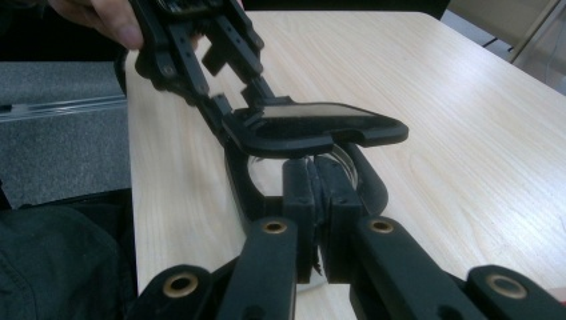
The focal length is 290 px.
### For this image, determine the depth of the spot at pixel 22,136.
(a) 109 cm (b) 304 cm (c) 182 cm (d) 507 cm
a

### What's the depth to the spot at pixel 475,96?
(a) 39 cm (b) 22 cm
a

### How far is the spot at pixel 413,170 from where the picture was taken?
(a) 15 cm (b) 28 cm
b

